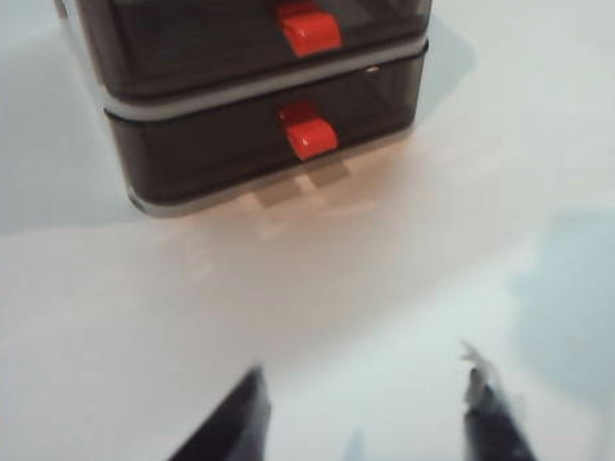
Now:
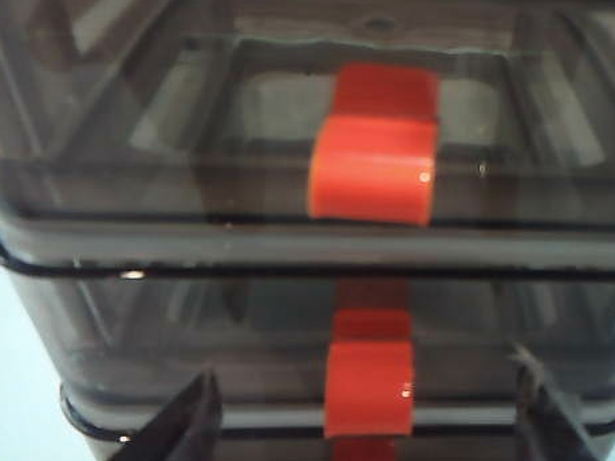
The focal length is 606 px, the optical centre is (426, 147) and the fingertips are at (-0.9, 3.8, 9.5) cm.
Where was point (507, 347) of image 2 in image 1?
[356, 26]
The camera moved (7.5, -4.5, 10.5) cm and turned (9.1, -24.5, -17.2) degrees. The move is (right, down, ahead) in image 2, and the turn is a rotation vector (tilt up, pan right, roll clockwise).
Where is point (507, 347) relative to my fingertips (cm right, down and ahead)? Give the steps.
In image 1: (356, 26)
Lens distortion: small
Corrected for the turn = (356, 26) rotated by (-9.1, 24.5, 17.2) degrees = (644, 145)
Disparity in y = 145 - 347 = -202 px
Pixels from centre = 145 - 147 = -2 px
Depth = (focal length * move down - pixels from centre * move ahead) / disparity = (606 * (-4.5) - (-2) * 10.5) / (-202) = (-2727 - (-21)) / (-202) = -2706 / (-202) = 13.4 cm
Right of the camera = (x - centre x) * depth / focal length = (507 - 426) * 13.4 / 606 = 1.8 cm
Down from the camera = (y - centre y) * depth / focal length = (347 - 147) * 13.4 / 606 = 4.4 cm
Offset = (right, down, depth) - fingertips = (1.8, 4.4, 13.4) - (-0.9, 3.8, 9.5) = (2.7, 0.6, 3.9) cm
Would closing now pinch that exact spot? no
